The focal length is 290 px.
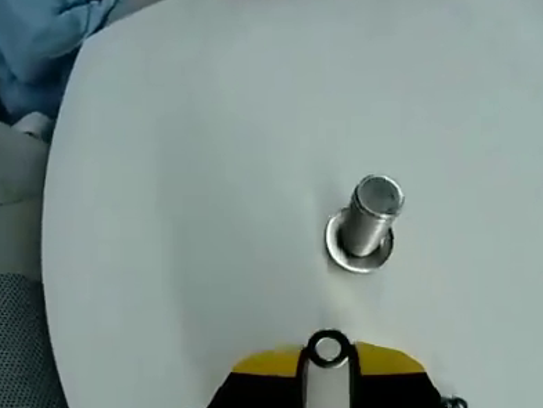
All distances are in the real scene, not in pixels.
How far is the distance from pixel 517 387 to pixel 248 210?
209 mm

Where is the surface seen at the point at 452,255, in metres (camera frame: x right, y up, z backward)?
(0.107, -0.030, -0.148)

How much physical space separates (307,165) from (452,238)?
0.103 meters

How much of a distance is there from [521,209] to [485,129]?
7.3 cm

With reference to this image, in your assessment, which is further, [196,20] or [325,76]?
[196,20]

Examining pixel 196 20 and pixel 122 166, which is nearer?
pixel 122 166

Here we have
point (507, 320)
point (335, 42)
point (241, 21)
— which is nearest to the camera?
point (507, 320)

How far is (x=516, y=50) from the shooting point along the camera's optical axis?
0.230 m

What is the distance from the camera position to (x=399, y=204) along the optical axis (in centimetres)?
9.9

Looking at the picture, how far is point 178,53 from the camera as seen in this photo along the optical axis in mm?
262

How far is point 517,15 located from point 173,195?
1.855ft

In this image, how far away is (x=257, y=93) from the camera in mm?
219

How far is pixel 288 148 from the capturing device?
0.632 ft

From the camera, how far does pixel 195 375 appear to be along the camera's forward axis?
14.0 centimetres

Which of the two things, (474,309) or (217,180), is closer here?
(474,309)

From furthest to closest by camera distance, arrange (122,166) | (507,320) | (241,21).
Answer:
(241,21)
(122,166)
(507,320)

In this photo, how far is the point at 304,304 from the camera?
150mm

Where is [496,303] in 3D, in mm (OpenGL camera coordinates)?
(134, -61, -130)

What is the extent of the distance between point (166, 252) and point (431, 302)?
16.1cm

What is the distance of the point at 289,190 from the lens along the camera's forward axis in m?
0.180

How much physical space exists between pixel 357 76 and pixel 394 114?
48 mm

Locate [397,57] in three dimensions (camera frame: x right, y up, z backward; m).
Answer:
(0.109, 0.136, -0.225)

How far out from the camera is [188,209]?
0.601ft
